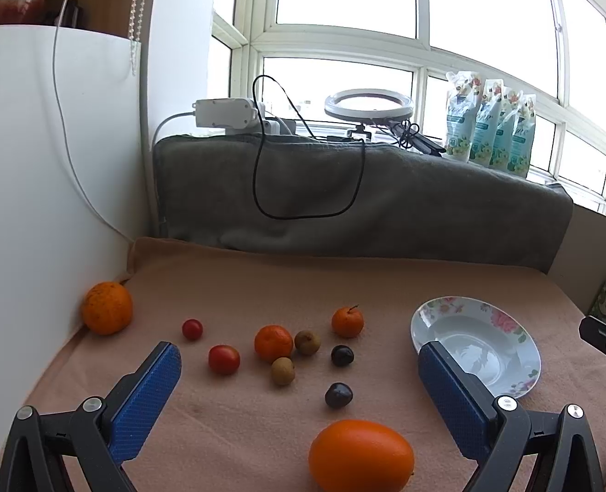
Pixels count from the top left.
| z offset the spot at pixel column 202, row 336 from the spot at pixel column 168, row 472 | 152 mm |
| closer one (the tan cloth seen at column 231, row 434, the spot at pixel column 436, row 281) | The tan cloth seen at column 231, row 434 |
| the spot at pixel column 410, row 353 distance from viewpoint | 295 mm |
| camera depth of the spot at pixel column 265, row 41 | 913 mm |
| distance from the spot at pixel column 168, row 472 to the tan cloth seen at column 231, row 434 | 68 mm |
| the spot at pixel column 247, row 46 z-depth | 915 mm |
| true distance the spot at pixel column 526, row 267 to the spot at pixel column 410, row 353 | 405 mm |
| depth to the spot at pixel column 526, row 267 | 470 mm |
